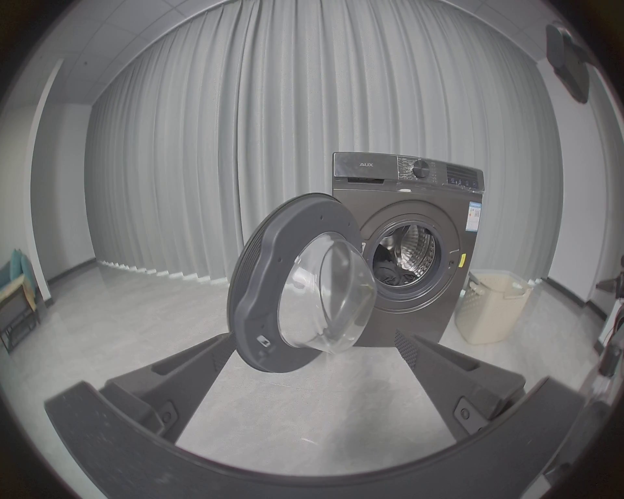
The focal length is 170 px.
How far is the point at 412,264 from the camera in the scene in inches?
32.38

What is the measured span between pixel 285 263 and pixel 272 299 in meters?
0.07

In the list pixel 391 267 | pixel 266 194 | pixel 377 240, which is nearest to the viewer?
pixel 377 240

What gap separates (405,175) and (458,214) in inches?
10.27

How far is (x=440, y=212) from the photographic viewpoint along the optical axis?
0.51m

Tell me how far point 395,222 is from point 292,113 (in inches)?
36.77

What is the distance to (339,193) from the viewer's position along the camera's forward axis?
0.55 metres

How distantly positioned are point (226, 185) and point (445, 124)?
1590 millimetres

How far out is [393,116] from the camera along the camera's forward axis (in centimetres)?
82.1

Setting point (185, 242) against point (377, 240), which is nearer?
point (377, 240)

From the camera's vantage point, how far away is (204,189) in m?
1.12

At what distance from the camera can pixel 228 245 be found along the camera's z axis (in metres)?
1.22

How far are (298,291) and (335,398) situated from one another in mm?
543

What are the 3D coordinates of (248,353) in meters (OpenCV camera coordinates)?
(-0.110, 0.185, 0.260)

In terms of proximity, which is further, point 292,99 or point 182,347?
point 292,99

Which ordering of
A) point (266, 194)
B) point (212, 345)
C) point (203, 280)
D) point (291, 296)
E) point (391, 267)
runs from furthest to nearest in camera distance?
point (203, 280)
point (266, 194)
point (391, 267)
point (291, 296)
point (212, 345)

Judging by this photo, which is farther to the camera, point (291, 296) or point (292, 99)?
point (292, 99)

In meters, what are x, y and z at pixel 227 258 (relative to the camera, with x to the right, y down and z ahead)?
(-0.662, 0.075, 1.255)

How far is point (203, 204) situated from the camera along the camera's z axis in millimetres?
1156

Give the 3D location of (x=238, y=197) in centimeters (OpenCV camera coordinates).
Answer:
(-50.8, -36.2, 109.4)

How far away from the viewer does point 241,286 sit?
25.6 cm

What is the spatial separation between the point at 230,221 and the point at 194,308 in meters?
0.68

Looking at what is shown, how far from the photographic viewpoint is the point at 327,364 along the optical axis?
66.4 cm
